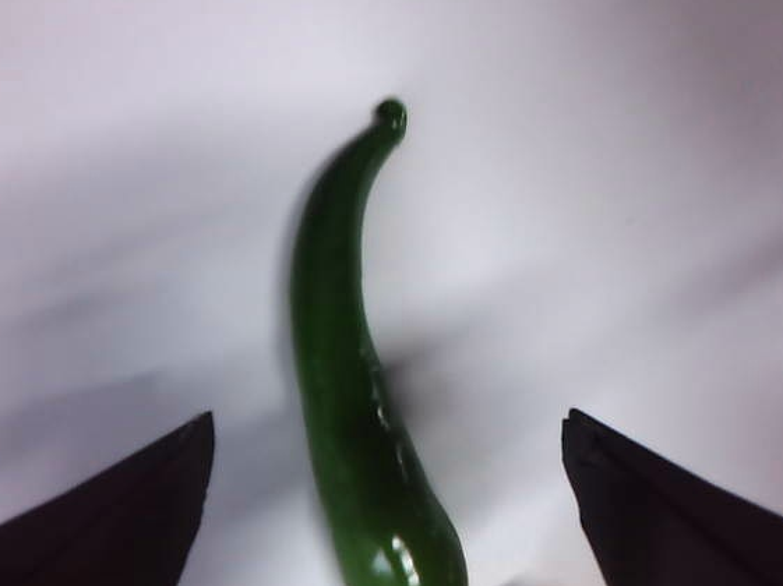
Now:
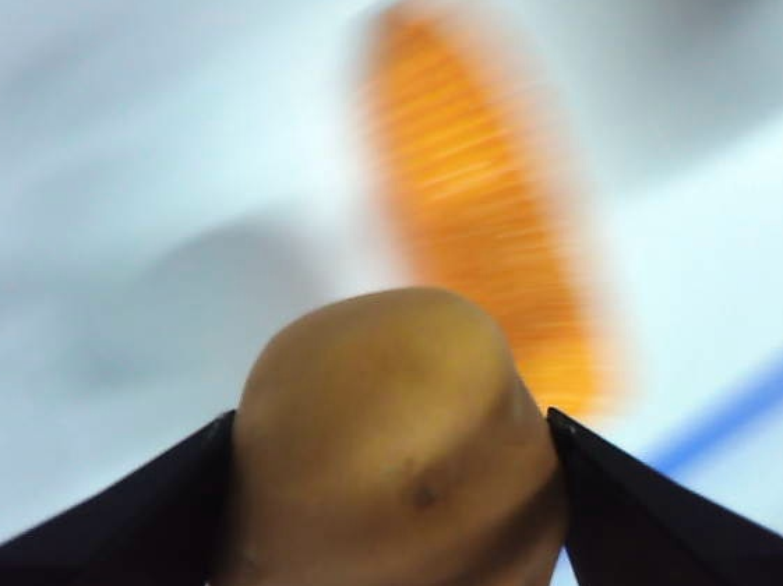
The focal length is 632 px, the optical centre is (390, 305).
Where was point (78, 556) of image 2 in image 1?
on the gripper
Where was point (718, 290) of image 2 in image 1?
out of view
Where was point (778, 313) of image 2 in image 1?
out of view
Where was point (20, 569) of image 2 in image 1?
on the gripper
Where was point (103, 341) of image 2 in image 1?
out of view
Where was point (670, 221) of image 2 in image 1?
out of view
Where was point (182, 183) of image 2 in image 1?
out of view
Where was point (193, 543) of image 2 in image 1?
on the gripper
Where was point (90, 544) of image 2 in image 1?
on the gripper
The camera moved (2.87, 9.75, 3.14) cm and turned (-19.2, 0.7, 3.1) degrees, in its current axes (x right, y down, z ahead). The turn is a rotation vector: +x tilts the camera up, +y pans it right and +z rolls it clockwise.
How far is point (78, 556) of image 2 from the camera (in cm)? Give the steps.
Match in image 1: it moves with the camera, so can't triangulate
Depth ≈ 7.8 cm
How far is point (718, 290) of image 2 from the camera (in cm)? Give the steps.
Match in image 1: out of view, so can't triangulate
Depth ≈ 23.4 cm
